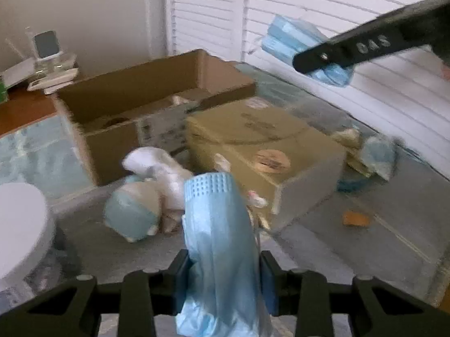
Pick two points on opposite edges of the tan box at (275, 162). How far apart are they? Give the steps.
True size: about 14.2 cm
Edges: (214, 108), (319, 201)
Apparent size = sqrt((319 - 214)^2 + (201 - 108)^2) = 140 px
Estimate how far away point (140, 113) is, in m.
0.410
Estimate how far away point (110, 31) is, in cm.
86.1
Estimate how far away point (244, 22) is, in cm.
57.1
